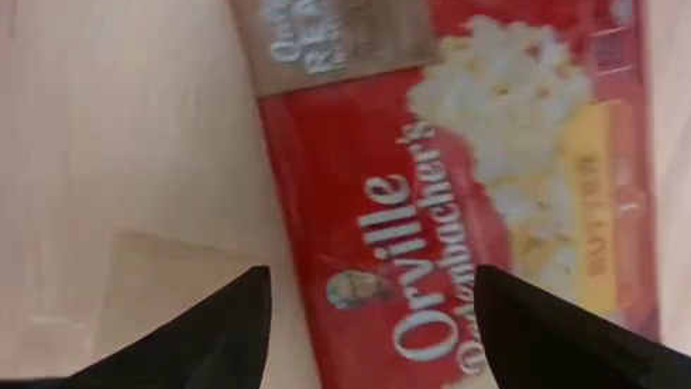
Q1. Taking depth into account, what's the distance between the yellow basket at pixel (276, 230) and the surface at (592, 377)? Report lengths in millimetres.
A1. Not in the image

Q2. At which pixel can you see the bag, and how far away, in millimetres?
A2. (480, 159), 128 millimetres

